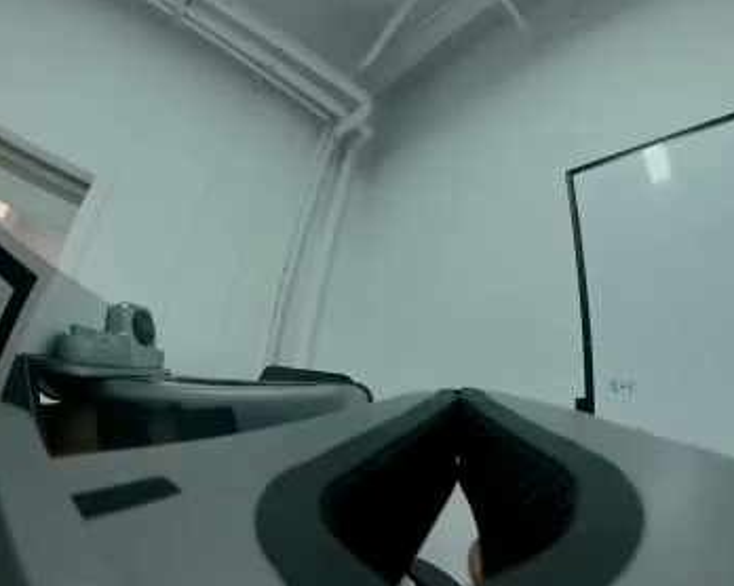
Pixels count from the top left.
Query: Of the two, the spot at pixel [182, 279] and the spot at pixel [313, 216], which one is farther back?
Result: the spot at pixel [313, 216]
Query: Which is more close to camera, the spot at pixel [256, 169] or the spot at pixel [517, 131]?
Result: the spot at pixel [517, 131]
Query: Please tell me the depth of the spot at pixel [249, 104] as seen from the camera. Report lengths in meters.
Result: about 1.98 meters
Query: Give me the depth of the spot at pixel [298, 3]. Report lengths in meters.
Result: about 1.95 meters
